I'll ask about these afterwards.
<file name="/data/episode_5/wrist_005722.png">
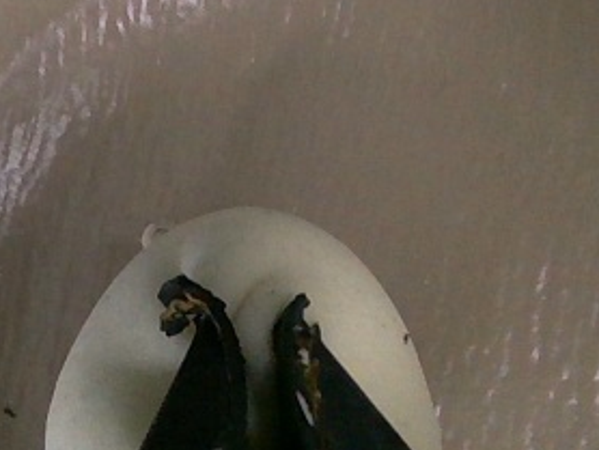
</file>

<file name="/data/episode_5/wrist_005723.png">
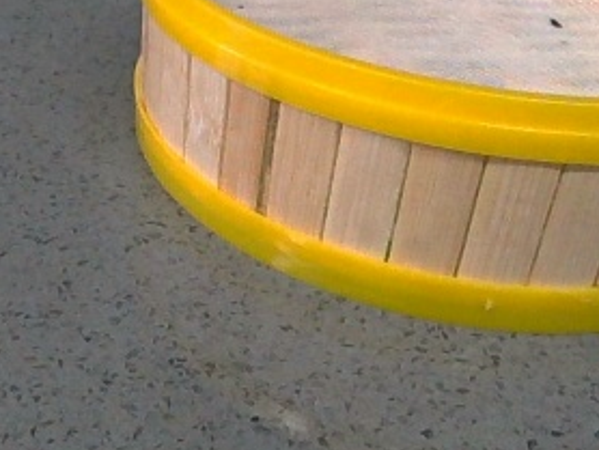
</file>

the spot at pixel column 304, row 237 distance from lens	9.3 inches
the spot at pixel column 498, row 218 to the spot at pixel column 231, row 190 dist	2.9 inches
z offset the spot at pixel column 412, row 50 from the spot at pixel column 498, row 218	3.8 inches
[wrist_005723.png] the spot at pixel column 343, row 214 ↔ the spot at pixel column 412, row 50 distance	4.3 inches
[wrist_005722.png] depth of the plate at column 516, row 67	6.1 inches
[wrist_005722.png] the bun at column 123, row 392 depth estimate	4.0 inches
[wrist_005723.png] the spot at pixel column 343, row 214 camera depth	8.9 inches
